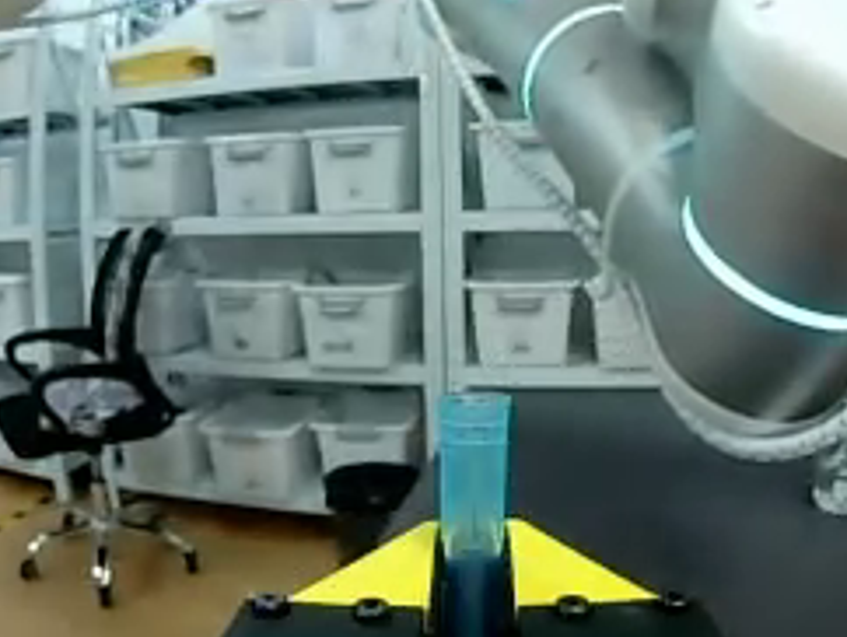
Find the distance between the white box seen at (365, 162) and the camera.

200.1 cm

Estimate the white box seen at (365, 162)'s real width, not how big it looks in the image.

29.0 cm

